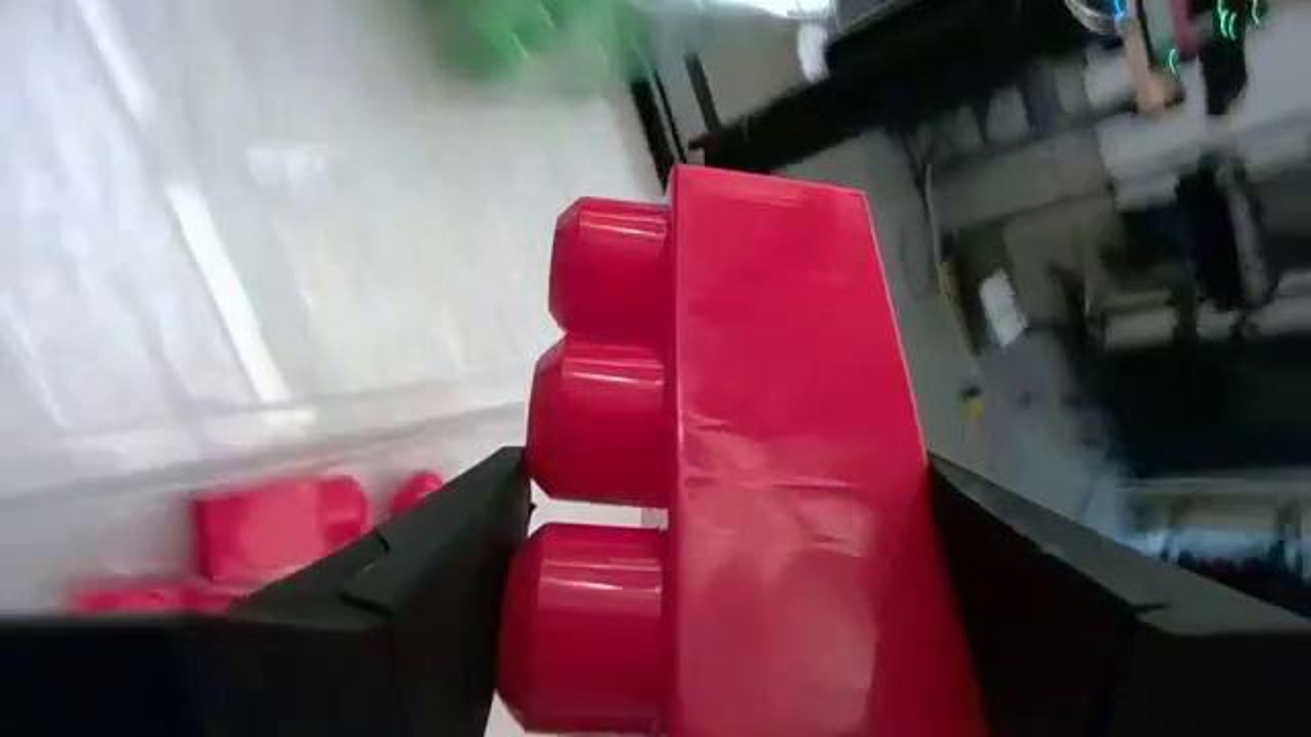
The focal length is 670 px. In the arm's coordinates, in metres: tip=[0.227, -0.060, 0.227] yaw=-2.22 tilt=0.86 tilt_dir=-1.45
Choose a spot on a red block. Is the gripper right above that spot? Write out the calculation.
Red block: pixel (275, 523)
Where the gripper would land: (720, 482)
Gap right in the image: about -0.023 m
Gap up in the image: about -0.011 m
Image right, in the arm's axes = (cos(yaw), sin(yaw)) = (cos(-2.22), sin(-2.22)) = (-0.605, -0.797)
Image up, in the arm's axes = (-sin(yaw), cos(yaw)) = (0.797, -0.605)
Move = gap right * image right + gap up * image up = -0.023 * (-0.605, -0.797) + (-0.011) * (0.797, -0.605) = (0.005, 0.025) m
New position = tip + move = (0.227, -0.060) + (0.005, 0.025) = (0.232, -0.035) m
Length of the move = sqrt(0.005^2 + 0.025^2) = 0.025 m
Lined up (within 0.02 m)? 0.025 >= 0.02, so no
